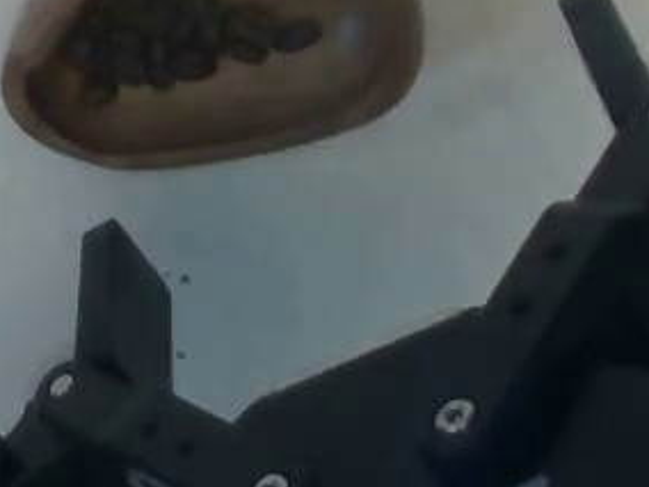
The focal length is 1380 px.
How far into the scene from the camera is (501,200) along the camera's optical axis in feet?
1.17

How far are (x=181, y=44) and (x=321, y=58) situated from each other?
0.03 meters

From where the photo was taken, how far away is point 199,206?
1.176ft

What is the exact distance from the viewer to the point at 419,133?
34.5 cm

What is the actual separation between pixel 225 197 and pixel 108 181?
0.03 meters

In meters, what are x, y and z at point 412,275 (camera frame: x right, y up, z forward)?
(0.023, -0.009, 0.373)

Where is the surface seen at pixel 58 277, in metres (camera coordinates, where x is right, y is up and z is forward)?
(-0.072, -0.009, 0.373)

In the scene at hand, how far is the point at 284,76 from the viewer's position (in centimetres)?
32.6

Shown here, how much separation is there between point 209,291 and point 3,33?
0.09 m

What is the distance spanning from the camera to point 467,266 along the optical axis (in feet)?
1.21

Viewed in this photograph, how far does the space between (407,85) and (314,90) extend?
2.5cm

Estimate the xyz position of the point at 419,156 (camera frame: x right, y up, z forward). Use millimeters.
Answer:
(23, 21, 349)

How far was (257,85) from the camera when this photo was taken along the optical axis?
32.7 centimetres

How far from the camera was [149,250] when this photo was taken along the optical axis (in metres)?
0.37

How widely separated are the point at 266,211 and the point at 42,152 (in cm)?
5.9

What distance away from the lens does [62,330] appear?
386 millimetres

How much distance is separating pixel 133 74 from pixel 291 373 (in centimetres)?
11.0

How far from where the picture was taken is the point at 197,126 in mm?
332
